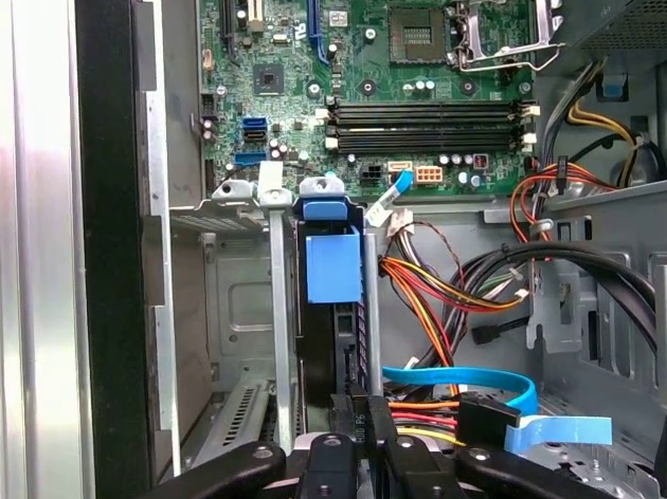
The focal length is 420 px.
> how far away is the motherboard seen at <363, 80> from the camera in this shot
11.9 in
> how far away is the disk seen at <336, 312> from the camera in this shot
6.5 in
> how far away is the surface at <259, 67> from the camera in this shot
11.7 in
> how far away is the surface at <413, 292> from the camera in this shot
9.7 in
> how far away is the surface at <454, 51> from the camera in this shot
12.0 in
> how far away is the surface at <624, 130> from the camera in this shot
10.3 in
